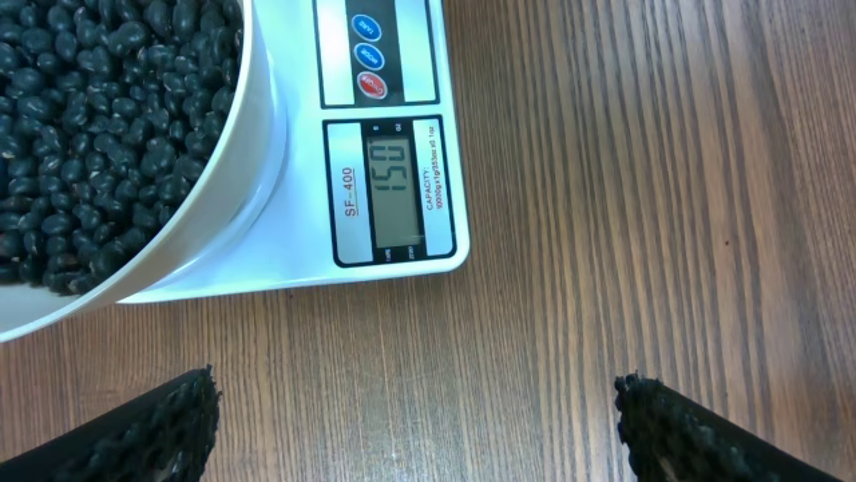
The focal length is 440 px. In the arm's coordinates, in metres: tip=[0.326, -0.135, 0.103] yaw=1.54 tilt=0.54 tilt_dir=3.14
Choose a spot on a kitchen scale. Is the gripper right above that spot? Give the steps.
Kitchen scale: pixel (352, 216)
Where the gripper would land: (430, 330)
Error right in the picture ≈ -0.036 m
Error up in the picture ≈ 0.054 m
Picture right, in the arm's axes = (cos(yaw), sin(yaw)) = (cos(1.54), sin(1.54)) = (0.031, 1.000)
Picture up, in the arm's axes = (-sin(yaw), cos(yaw)) = (-1.000, 0.031)
Move = error right · picture right + error up · picture up = -0.036 · (0.031, 1.000) + 0.054 · (-1.000, 0.031) = (-0.055, -0.034) m
Target = tip + move = (0.326, -0.135) + (-0.055, -0.034) = (0.271, -0.169) m
Length of the move = √((-0.055)² + (-0.034)²) = 0.065 m
Lined up (within 0.02 m)? 0.065 ≥ 0.02, so no
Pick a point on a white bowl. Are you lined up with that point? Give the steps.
White bowl: pixel (211, 212)
Where the gripper would land: (430, 330)
Error right in the picture ≈ -0.065 m
Error up in the picture ≈ 0.045 m
Picture right, in the arm's axes = (cos(yaw), sin(yaw)) = (cos(1.54), sin(1.54)) = (0.031, 1.000)
Picture up, in the arm's axes = (-sin(yaw), cos(yaw)) = (-1.000, 0.031)
Move = error right · picture right + error up · picture up = -0.065 · (0.031, 1.000) + 0.045 · (-1.000, 0.031) = (-0.047, -0.064) m
Target = tip + move = (0.326, -0.135) + (-0.047, -0.064) = (0.279, -0.199) m
Length of the move = √((-0.047)² + (-0.064)²) = 0.079 m
Lined up (within 0.02 m)? 0.079 ≥ 0.02, so no
